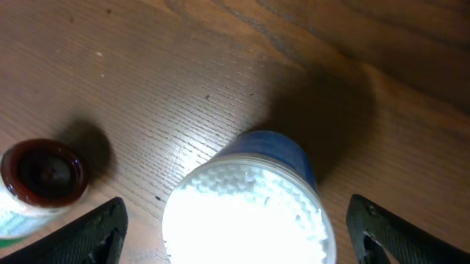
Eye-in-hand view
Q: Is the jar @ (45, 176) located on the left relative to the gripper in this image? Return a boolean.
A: True
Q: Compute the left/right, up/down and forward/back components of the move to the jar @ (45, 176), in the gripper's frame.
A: Left: 15.2 cm, down: 4.2 cm, forward: 8.5 cm
